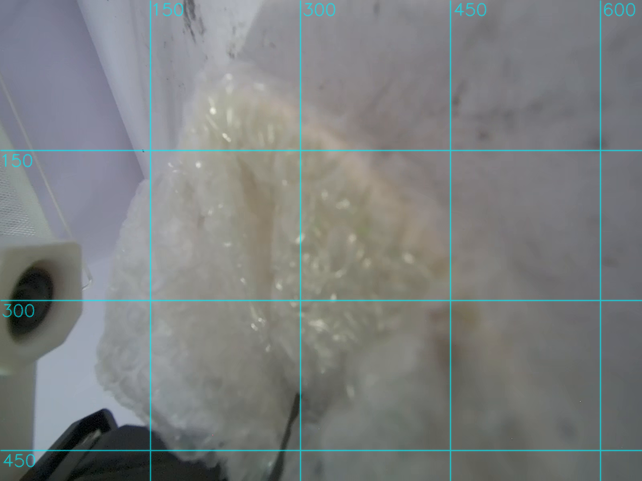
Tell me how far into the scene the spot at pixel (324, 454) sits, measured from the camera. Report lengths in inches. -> about 2.5in
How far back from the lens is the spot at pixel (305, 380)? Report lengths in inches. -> about 3.5in
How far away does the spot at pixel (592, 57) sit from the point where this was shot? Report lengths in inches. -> about 1.4in
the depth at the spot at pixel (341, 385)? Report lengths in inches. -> about 3.1in
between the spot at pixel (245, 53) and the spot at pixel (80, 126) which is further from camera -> the spot at pixel (80, 126)
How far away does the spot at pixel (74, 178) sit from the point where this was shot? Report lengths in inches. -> about 16.9in
